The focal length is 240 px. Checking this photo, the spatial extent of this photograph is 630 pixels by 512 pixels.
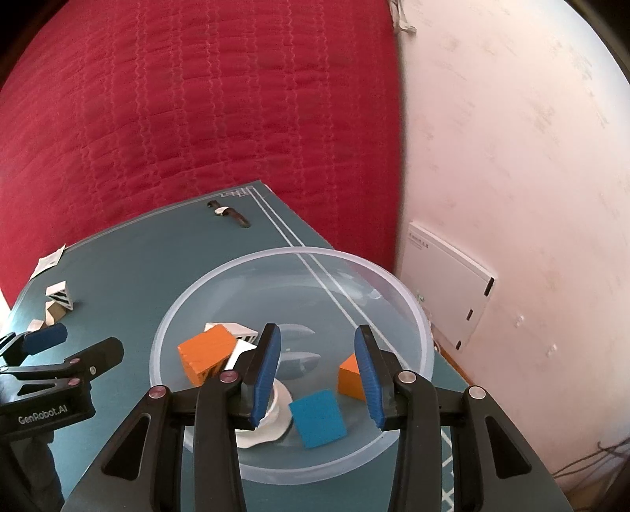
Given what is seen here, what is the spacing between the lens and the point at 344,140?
0.66m

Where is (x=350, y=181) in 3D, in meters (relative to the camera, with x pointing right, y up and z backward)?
(0.112, 0.274, -0.739)

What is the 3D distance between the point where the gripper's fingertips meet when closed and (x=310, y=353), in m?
0.08

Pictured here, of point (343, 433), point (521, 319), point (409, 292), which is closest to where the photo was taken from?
point (343, 433)

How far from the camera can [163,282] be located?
0.943 feet

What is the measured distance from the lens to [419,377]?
0.244 feet

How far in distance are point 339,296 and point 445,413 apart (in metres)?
0.20

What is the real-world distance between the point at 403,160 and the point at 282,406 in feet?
2.89

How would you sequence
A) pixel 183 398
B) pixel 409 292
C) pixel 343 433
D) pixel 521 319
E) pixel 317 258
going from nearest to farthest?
pixel 183 398, pixel 343 433, pixel 409 292, pixel 317 258, pixel 521 319

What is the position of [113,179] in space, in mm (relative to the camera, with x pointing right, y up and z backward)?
(-535, 235, -451)

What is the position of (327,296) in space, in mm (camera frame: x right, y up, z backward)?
(13, -30, -256)

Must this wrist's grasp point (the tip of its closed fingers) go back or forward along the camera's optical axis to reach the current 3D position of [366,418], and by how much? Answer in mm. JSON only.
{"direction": "forward", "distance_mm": 21}

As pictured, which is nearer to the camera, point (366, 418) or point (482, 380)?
point (366, 418)

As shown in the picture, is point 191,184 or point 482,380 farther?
point 482,380

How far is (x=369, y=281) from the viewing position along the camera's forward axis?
0.24 m

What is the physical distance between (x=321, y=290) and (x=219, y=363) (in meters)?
0.14

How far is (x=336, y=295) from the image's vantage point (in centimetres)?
25.6

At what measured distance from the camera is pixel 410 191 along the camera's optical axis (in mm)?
820

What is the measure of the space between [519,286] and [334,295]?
0.58 m

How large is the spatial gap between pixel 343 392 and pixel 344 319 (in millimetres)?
78

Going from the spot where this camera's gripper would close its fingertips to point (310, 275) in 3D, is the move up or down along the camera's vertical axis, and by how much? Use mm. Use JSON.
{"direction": "up", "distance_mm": 28}

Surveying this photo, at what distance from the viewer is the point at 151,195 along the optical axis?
0.52 m

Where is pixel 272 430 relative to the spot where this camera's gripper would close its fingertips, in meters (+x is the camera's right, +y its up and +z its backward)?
(-0.030, -0.071, -0.005)

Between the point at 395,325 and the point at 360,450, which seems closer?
the point at 360,450

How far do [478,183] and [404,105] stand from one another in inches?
15.29

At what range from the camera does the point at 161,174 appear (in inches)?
20.11

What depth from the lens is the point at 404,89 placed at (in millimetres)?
639
